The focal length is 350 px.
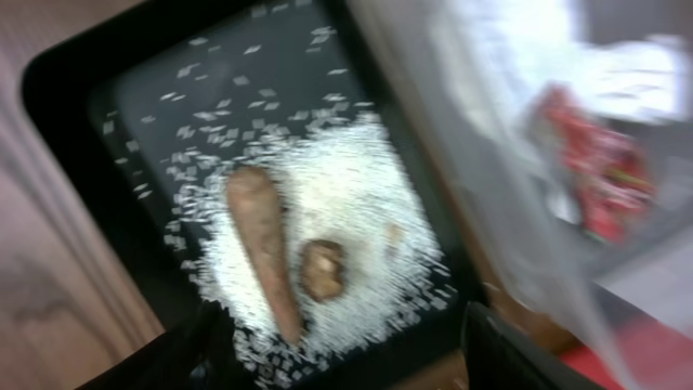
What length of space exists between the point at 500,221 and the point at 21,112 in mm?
330

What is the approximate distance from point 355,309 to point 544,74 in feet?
0.657

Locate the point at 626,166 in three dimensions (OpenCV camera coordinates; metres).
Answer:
(0.189, -0.020, 0.235)

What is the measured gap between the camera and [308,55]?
230 mm

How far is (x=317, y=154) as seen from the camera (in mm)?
239

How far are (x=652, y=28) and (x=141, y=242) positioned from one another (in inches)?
14.44

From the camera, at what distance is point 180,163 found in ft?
0.763

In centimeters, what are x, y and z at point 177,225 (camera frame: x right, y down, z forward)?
(-11.6, 2.0, 23.8)

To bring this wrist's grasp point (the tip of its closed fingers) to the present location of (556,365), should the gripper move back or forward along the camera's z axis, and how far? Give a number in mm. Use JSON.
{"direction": "back", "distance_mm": 34}

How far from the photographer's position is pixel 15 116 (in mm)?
224

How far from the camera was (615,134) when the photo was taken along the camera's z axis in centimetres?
21.8

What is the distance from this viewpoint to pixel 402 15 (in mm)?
228

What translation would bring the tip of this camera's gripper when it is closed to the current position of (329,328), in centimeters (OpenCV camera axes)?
(-1.2, 6.3, 16.2)

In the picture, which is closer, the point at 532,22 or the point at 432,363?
the point at 532,22

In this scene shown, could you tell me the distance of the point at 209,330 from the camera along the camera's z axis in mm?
82

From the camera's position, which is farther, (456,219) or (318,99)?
(456,219)

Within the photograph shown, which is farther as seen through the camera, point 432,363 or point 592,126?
point 432,363

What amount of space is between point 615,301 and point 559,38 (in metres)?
0.173

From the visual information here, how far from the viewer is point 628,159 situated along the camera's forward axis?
231 millimetres

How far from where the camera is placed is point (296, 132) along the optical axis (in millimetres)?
236

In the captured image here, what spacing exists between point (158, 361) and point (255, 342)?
20.9cm

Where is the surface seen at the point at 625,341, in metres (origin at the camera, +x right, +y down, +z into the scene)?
(0.158, 0.083, 0.198)

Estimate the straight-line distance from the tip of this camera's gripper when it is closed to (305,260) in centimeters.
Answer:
13.9

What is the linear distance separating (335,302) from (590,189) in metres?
0.197

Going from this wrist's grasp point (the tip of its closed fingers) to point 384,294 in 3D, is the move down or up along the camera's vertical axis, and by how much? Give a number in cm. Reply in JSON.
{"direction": "down", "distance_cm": 3.8}
